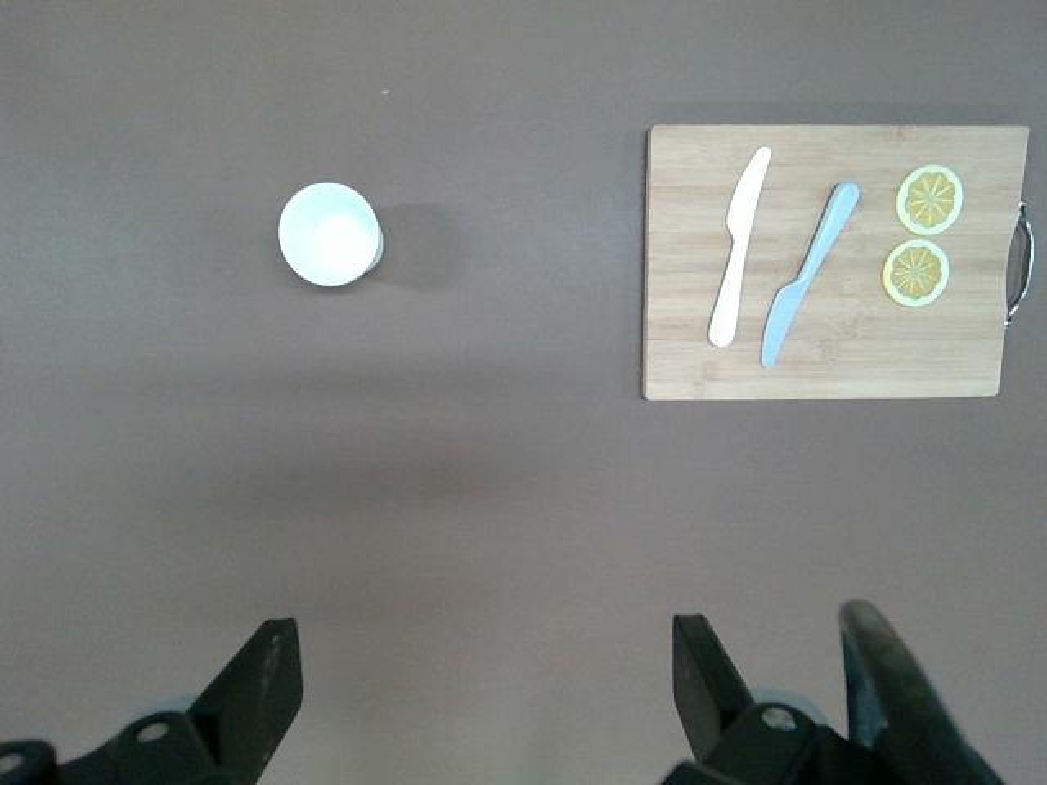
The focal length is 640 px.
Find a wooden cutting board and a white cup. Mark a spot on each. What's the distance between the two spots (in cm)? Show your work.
Wooden cutting board: at (856, 344), depth ≈ 57.2 cm
White cup: at (332, 241), depth ≈ 54.3 cm
Gap across the image ≈ 47.4 cm
Depth gap = 57.2 − 54.3 = 2.9 cm
Straight-line distance = √(gap across the image² + depth gap²) = √(47.4² + 2.9²) = 47.5 cm
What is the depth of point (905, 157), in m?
0.546
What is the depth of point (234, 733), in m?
0.117
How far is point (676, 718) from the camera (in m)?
0.641
